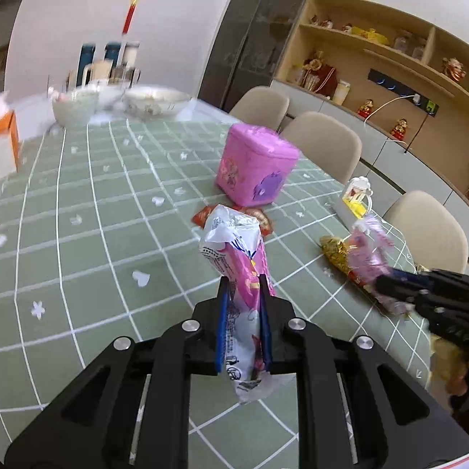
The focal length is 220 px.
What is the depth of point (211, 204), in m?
0.274
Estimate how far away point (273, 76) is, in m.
1.197
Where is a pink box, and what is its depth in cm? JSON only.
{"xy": [257, 162], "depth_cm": 24.0}
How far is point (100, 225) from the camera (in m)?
0.192
